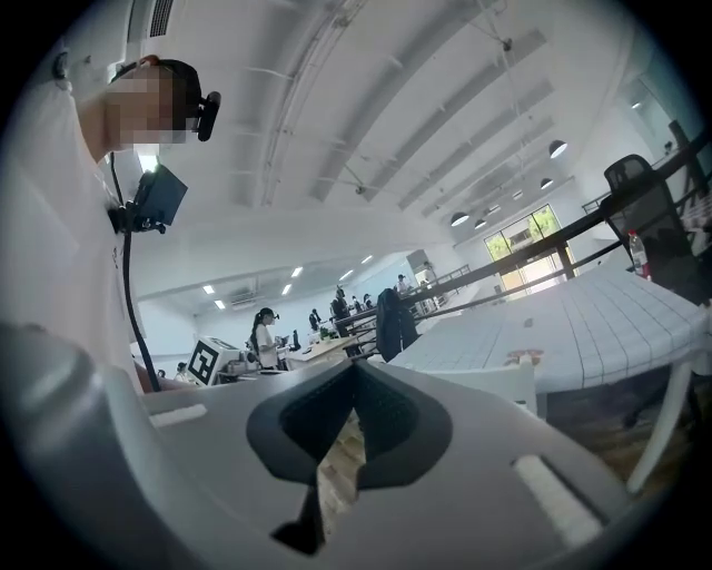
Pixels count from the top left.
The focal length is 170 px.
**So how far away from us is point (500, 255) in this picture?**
458.8 centimeters

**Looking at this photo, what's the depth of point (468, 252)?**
517.6 centimeters

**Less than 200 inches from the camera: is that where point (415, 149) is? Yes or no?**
yes

